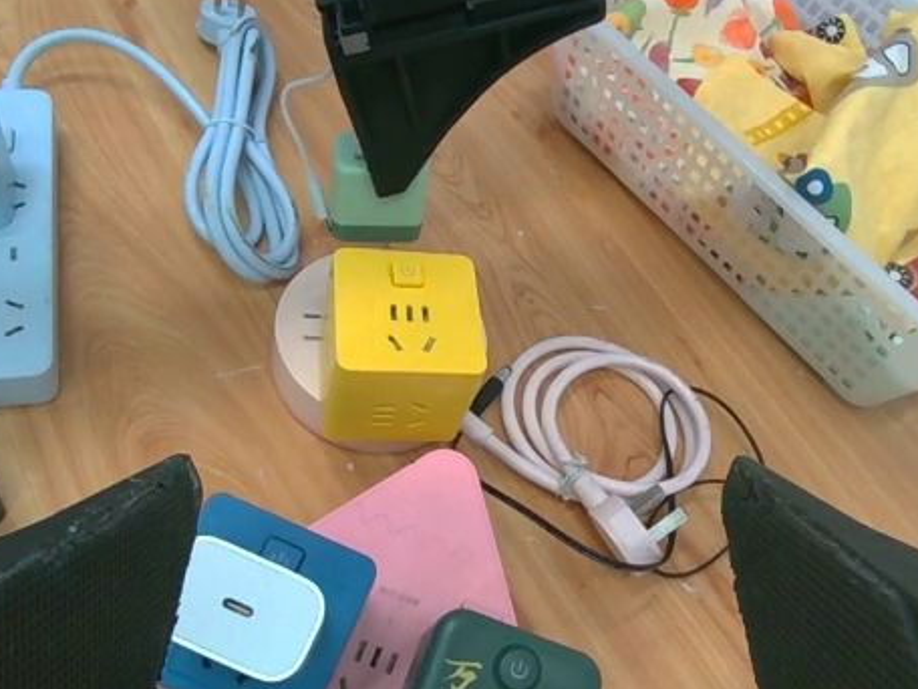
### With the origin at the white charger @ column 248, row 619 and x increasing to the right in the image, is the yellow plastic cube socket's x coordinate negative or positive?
positive

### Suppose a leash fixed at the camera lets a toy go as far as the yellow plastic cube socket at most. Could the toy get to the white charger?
yes

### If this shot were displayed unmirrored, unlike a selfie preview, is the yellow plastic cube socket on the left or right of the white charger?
right

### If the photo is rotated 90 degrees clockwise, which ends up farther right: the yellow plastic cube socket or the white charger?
the yellow plastic cube socket

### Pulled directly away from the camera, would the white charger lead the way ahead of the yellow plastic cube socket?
no

